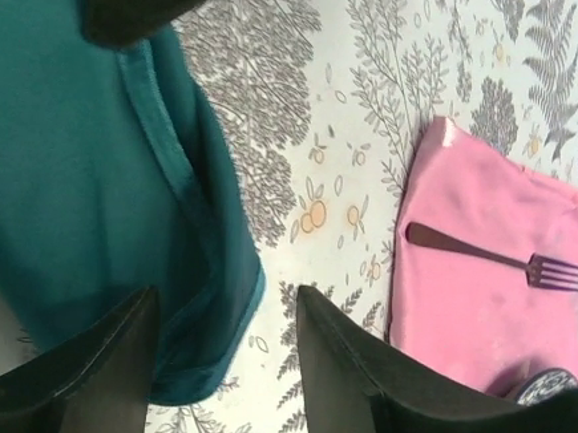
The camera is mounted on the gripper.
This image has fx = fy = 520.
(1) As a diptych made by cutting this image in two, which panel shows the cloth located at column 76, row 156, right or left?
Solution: Left.
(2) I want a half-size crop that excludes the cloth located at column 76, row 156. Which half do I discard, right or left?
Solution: Left.
